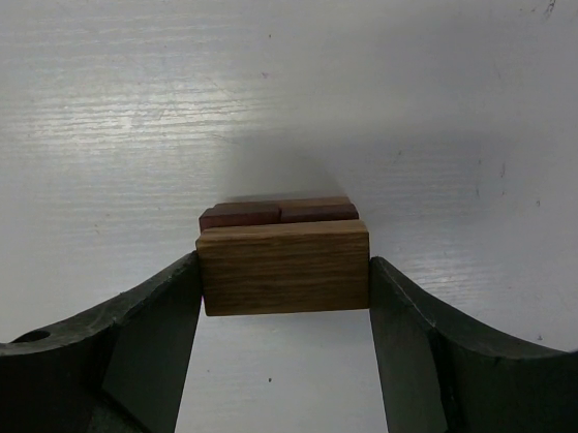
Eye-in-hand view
(1) please estimate depth for the tan-brown rectangle at (x=283, y=267)
Measure in mm.
Solution: 148
(2) Tell me the distance from the viewpoint to the spot at pixel (x=104, y=19). Measure in mm.
Solution: 160
(3) Where along the depth axis is the spot at pixel (x=140, y=432), counting from the camera in mm?
Solution: 93
(4) Estimate, in the real 3D scene, the distance from the spot at pixel (x=274, y=158) to the tan-brown rectangle at (x=283, y=267). Measure in mm.
Solution: 51
(5) What depth would a depth sensor at the camera report for the spot at pixel (x=252, y=389) in mm?
Solution: 209
(6) Is the spot at pixel (x=274, y=158) at less than 260 mm from the camera? True or false?
Solution: true
(7) Given the spot at pixel (x=337, y=217) and the spot at pixel (x=480, y=326), return the one closer to the camera.
Solution: spot at pixel (x=480, y=326)
